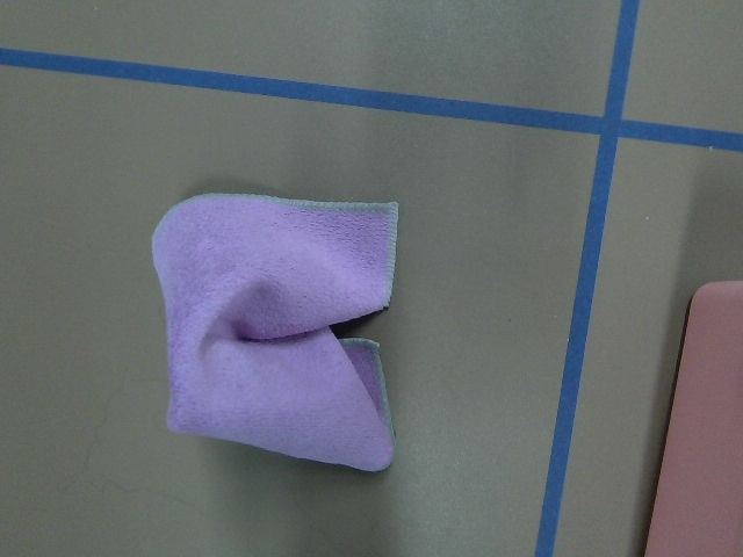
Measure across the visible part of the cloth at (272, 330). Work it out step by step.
Actual span ≈ 13.6 cm
Endpoints: (271, 450), (275, 198)
Span in the image = √((275 - 271)² + (450 - 198)²) = 252 px
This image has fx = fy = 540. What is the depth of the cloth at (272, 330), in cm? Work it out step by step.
Depth = focal length × actual span / span in the image = 540 × 13.6 / 252 = 29.1 cm
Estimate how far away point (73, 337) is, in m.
0.337
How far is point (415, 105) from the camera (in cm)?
31.6
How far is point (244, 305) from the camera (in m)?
0.255
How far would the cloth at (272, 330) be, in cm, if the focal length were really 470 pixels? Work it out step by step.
Depth = focal length × actual span / span in the image = 470 × 13.6 / 252 = 25.4 cm
